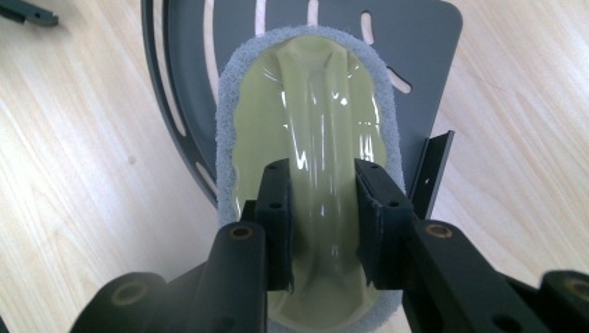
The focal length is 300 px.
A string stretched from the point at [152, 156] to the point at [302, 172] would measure 7in.
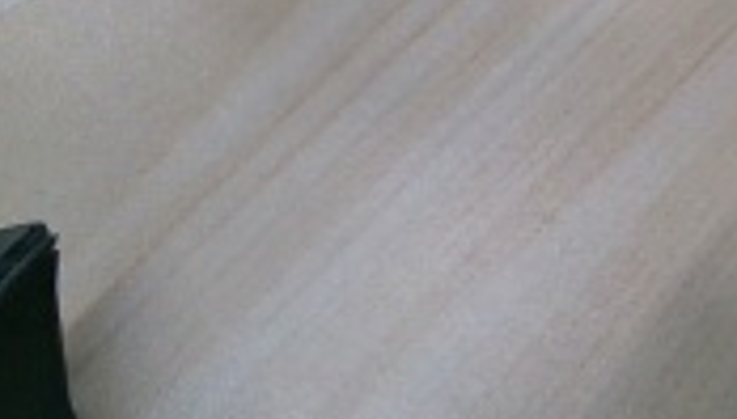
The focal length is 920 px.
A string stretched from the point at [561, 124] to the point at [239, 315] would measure 2in.
